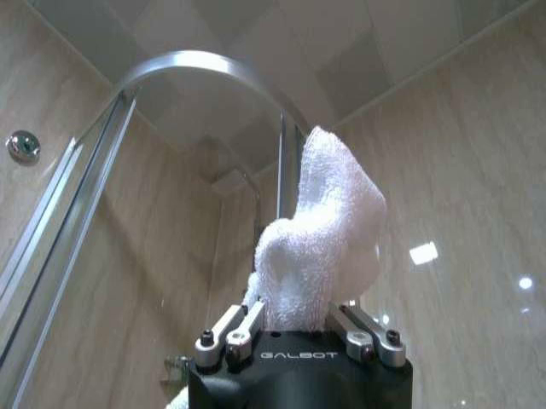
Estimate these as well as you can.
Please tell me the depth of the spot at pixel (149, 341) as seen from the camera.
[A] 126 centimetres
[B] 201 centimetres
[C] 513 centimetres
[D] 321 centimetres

A

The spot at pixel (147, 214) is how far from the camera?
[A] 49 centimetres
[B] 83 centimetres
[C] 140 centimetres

C

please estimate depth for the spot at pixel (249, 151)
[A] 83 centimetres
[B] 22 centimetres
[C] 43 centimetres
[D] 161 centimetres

D

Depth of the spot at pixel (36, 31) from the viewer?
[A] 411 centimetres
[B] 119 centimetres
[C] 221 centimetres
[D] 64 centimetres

B

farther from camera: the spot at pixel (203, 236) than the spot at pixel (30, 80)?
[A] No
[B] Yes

B

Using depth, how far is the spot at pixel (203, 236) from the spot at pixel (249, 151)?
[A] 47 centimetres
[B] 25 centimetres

A

